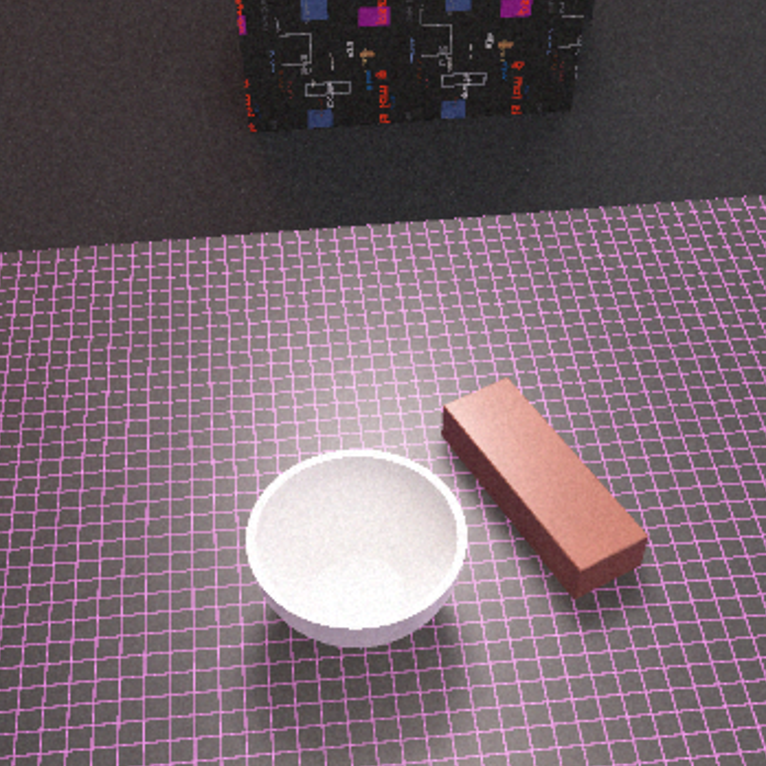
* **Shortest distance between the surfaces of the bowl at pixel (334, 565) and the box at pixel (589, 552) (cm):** 5.3 cm
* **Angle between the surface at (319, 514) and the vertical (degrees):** 31 deg
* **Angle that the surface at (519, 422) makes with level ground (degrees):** 0 deg
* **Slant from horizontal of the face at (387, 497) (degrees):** 66 deg
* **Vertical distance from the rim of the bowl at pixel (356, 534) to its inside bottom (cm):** 5.9 cm
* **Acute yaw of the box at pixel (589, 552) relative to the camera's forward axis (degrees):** 30 deg
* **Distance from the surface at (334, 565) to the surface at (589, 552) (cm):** 15.4 cm
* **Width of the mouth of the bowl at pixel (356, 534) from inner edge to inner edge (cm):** 11.5 cm
